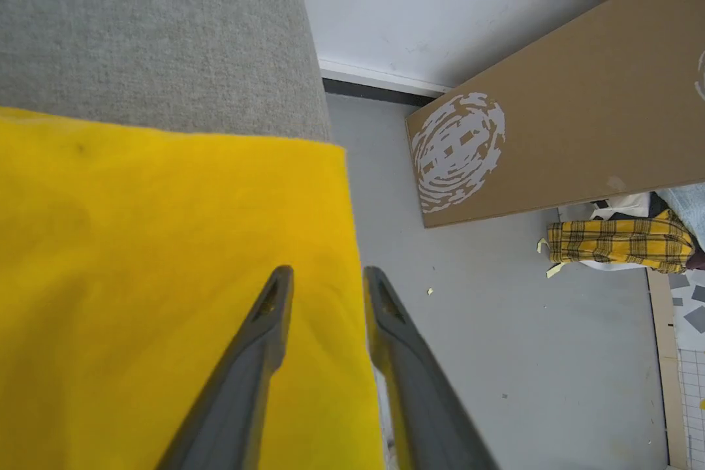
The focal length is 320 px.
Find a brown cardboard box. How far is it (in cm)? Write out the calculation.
Location: (604, 116)
Endpoints: (570, 22), (599, 198)
Span in pixels = sqrt((599 - 570)^2 + (198 - 22)^2) = 178 px
True span: about 24.8 cm
Distance from the camera = focal length * true span / span in pixels = 320 * 24.8 / 178 = 44.6 cm
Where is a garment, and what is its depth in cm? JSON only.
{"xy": [650, 242], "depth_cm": 83.2}
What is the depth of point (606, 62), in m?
0.402
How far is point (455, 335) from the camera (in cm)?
66.2
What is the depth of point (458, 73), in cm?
60.3
